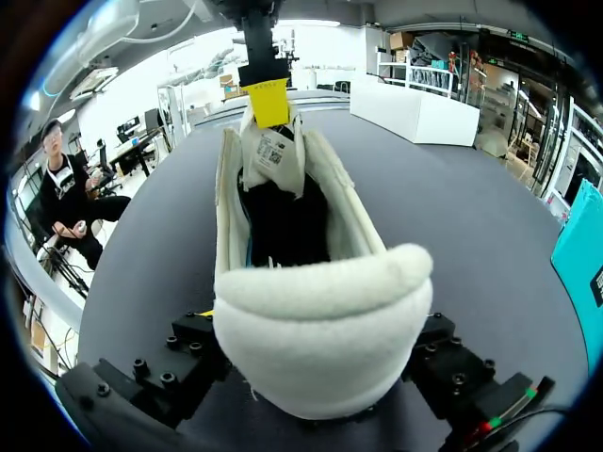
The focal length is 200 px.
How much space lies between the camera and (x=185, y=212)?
0.787 ft

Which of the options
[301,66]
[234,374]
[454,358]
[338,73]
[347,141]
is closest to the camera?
[454,358]

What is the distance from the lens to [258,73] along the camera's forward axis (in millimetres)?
81

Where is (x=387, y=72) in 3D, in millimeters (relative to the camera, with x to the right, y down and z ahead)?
(1768, -3884, 3435)

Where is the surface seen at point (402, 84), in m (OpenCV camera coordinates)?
(1.828, -3.088, 2.985)

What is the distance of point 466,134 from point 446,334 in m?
0.655

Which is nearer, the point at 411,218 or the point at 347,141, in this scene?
the point at 411,218

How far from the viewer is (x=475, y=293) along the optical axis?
0.136 metres

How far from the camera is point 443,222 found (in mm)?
207

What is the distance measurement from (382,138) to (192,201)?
43.4 centimetres

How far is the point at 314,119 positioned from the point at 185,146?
17.92 inches

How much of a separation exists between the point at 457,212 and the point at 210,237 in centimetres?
31.7

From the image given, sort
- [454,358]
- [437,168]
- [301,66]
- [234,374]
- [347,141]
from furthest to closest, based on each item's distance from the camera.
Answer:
[301,66] > [347,141] > [437,168] > [234,374] > [454,358]

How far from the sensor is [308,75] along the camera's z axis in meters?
2.954

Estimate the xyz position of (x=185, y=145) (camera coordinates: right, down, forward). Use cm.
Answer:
(-44.9, -29.8, 52.8)

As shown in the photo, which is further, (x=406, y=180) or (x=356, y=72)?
(x=356, y=72)

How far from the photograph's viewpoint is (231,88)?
9.949 ft

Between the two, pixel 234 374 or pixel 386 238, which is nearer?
pixel 234 374

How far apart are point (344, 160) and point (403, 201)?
14.0 centimetres

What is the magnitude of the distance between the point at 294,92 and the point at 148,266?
2109 millimetres

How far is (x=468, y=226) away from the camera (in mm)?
202

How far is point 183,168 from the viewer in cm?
36.8

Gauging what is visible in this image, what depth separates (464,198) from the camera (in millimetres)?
247
